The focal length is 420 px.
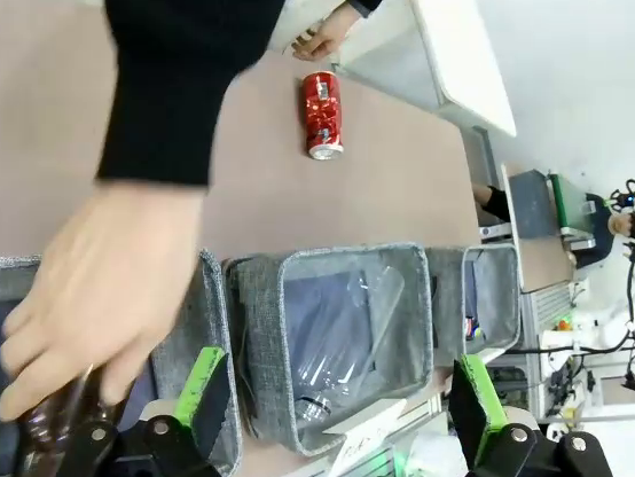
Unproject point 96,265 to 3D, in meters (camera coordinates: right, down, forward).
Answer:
(-0.125, 0.014, 0.212)

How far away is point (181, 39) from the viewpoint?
0.664 feet

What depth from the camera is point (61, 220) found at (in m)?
0.36

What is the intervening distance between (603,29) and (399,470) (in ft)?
8.45

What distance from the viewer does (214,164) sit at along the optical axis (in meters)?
0.50

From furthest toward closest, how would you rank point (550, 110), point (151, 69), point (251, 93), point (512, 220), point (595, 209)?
point (550, 110) > point (595, 209) > point (512, 220) > point (251, 93) > point (151, 69)

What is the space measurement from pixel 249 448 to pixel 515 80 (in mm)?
2903

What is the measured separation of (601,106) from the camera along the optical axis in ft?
8.20

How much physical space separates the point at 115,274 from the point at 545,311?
198.0cm

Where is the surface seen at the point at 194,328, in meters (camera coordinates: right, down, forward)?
(-0.116, 0.084, 0.372)

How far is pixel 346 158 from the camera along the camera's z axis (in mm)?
674

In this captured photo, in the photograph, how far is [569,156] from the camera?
277.9 cm

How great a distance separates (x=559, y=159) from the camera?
283.4cm

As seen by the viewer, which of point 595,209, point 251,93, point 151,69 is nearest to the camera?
point 151,69

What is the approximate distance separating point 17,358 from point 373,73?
8.332 feet

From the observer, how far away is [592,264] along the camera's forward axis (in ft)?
8.06

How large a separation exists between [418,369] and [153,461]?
0.56 meters

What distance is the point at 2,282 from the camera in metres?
0.25

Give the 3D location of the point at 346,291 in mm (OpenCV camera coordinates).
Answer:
(43, 78, 603)

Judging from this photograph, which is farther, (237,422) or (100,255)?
(237,422)

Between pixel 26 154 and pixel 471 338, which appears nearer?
pixel 26 154

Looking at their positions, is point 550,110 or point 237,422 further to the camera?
point 550,110

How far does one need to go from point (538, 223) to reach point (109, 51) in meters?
1.73
